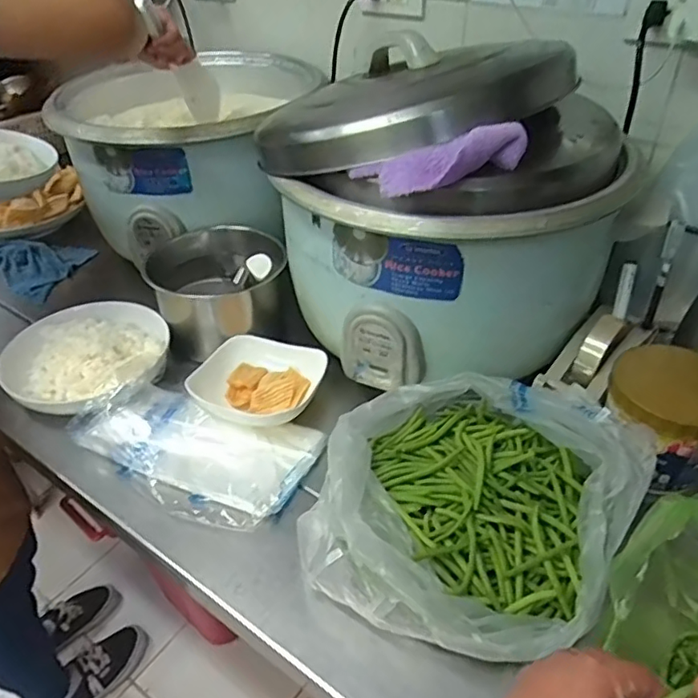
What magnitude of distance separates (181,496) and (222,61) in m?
0.832

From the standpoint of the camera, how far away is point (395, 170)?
21.75 inches

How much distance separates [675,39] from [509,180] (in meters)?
0.321

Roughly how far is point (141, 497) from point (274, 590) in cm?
18.0

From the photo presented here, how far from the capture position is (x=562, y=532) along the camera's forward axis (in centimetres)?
52.4

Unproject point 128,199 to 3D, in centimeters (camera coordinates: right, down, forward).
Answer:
(-33.0, -22.4, 86.4)

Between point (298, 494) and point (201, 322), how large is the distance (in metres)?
0.290

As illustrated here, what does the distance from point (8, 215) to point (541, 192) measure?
0.927 meters

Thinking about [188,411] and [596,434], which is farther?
[188,411]

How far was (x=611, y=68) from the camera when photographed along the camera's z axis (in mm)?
760

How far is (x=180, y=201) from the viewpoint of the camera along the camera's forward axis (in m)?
0.862

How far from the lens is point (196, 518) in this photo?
0.587 m

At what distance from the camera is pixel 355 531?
48.3cm

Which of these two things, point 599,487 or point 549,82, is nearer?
point 599,487

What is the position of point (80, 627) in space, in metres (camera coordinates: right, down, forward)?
(-0.592, 0.615, 1.273)

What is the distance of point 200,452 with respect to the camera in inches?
26.29

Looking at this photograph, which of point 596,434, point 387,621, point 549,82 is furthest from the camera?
point 549,82

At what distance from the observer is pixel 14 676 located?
1002mm

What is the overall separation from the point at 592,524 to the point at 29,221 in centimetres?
102.9

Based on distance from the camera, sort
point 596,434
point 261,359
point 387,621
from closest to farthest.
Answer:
point 387,621, point 596,434, point 261,359

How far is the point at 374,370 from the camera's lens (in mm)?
682

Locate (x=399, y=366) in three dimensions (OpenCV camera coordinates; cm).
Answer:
(5.8, 2.0, 66.3)

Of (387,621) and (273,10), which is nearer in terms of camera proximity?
(387,621)
